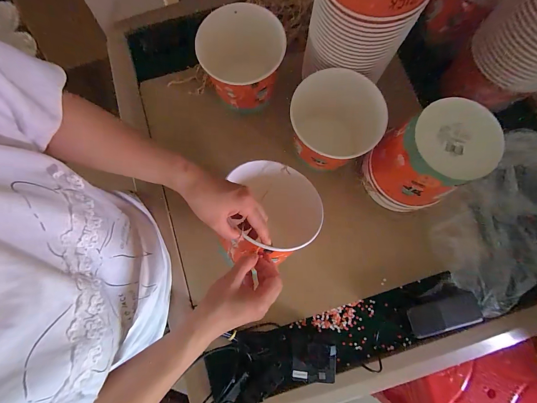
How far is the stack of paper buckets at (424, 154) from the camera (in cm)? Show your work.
Opposite edges: (365, 190), (496, 118)
True size ≈ 25.6 cm
Apparent size = √((496 − 365)² + (190 − 118)²) = 149 px
Focal length ≈ 270 px
Depth = focal length × true size ÷ apparent size = 270 × 25.6 ÷ 149 = 46.4 cm
